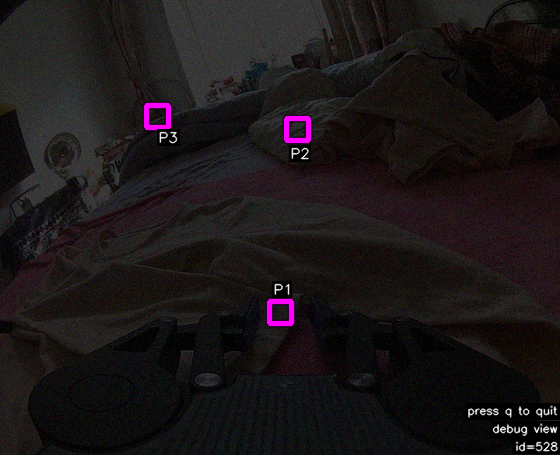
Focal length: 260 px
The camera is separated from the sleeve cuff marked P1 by 13.6 cm.
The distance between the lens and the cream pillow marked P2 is 48.1 cm.
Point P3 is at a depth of 216.9 cm.
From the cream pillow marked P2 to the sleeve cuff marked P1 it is 43.0 cm.
